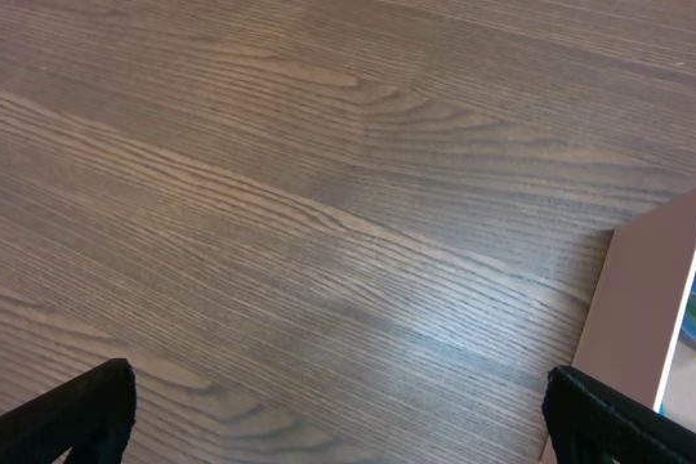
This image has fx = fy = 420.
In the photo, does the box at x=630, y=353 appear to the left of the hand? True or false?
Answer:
False.
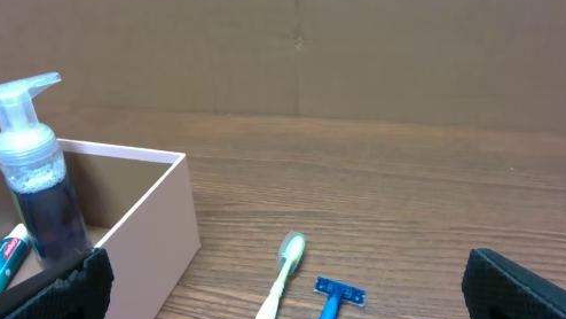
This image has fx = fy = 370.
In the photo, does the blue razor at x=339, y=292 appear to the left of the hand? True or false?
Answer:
False.
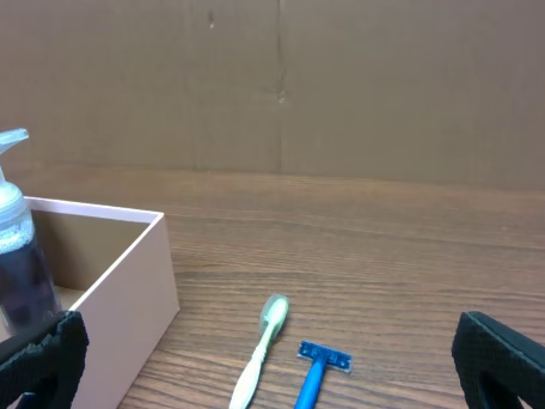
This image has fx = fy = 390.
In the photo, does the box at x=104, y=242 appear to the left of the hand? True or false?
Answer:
True.
